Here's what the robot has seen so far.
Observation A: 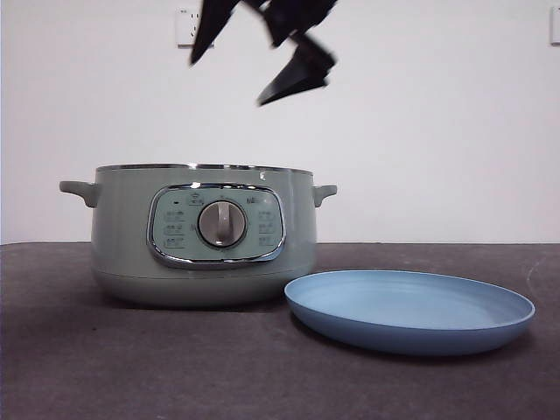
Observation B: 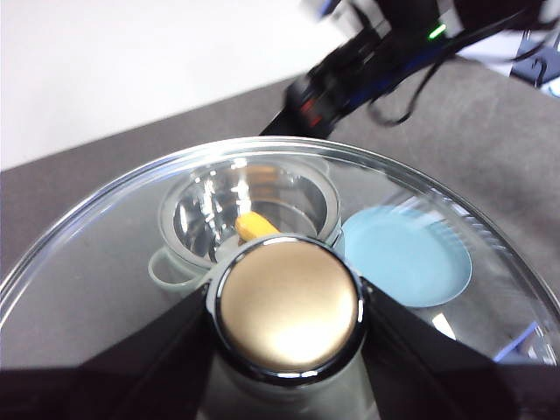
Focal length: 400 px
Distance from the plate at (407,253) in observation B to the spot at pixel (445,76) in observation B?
0.613 m
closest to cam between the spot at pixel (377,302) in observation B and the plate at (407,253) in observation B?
the spot at pixel (377,302) in observation B
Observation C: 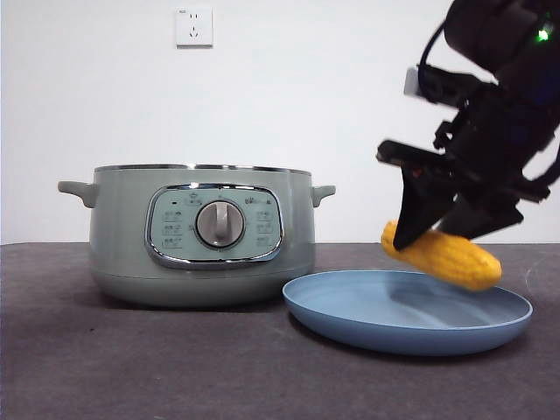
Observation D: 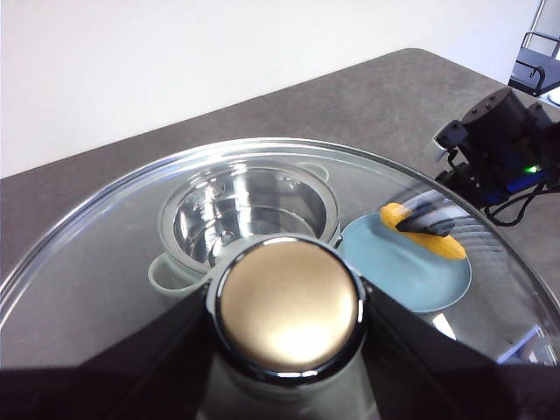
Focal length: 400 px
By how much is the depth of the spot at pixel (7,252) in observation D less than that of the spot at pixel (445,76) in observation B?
0.360 m
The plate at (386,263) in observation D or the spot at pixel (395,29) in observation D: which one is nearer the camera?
the plate at (386,263) in observation D
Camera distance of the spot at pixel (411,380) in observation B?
0.085 m
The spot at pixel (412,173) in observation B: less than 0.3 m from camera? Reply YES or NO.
YES
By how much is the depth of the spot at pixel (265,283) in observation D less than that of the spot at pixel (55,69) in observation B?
0.641 m
